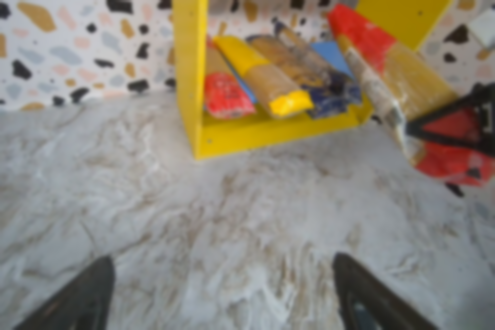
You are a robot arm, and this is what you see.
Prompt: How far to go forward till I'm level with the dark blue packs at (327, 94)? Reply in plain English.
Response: 12.9 inches ahead.

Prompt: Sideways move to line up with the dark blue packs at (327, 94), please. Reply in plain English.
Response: 7.5 inches right, approximately.

